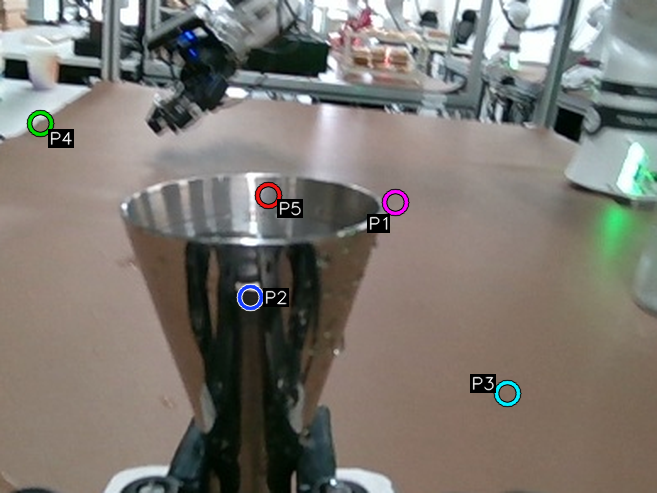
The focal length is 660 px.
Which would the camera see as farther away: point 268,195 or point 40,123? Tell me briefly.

Point 40,123, I'd say.

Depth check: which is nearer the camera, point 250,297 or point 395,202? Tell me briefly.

Point 250,297 is closest.

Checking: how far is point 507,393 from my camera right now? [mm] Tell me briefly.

492 mm, roughly.

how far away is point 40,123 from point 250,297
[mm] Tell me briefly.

Straight line: 1178 mm.

